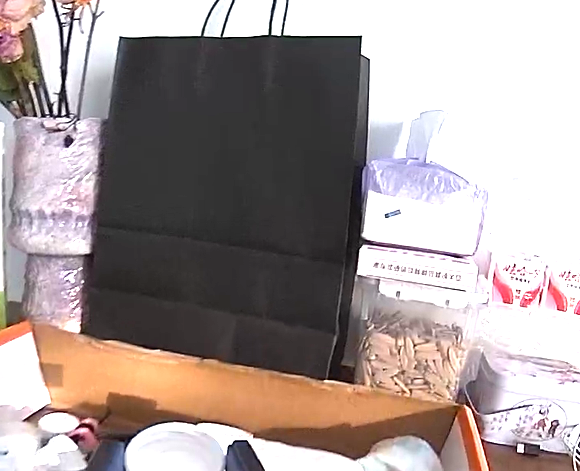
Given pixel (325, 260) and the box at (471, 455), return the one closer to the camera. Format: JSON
{"answer": "box at (471, 455)"}

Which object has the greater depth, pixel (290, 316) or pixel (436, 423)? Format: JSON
{"answer": "pixel (290, 316)"}

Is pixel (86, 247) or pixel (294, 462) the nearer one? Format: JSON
{"answer": "pixel (294, 462)"}

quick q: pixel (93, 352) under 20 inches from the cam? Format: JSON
{"answer": true}

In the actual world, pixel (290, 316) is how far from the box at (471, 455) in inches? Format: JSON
{"answer_in": 9.8}

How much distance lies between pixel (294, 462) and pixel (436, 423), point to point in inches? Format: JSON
{"answer_in": 5.2}

